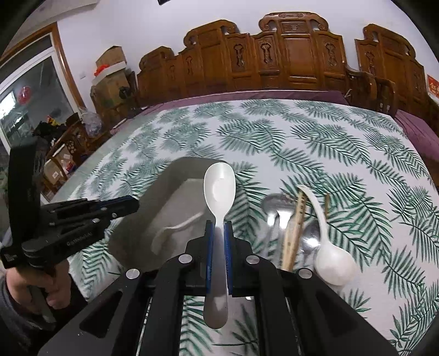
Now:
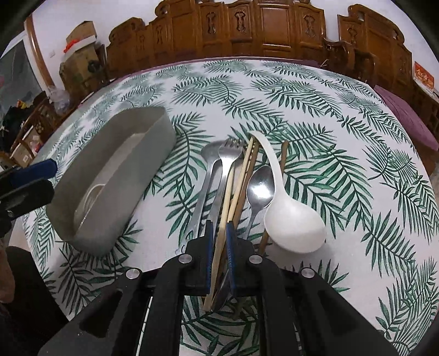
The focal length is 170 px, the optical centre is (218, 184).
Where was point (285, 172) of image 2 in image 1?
[328, 222]
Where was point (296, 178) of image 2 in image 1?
[336, 227]
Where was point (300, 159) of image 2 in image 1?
[338, 210]
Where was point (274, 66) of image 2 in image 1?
[307, 106]
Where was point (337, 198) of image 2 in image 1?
[365, 241]
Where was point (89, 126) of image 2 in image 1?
[133, 160]
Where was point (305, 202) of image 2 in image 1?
[341, 246]
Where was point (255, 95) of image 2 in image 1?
[297, 145]
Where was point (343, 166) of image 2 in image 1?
[371, 212]
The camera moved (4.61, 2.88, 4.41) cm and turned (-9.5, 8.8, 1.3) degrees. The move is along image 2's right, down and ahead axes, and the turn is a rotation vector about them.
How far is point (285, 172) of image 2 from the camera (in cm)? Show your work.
Same point in image 1: (328, 222)
Lens distortion: too large to triangulate
Depth by eye: about 18.0 cm
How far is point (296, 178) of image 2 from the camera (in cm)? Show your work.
Same point in image 1: (336, 227)
Lens distortion: too large to triangulate
Depth by eye: about 17.2 cm
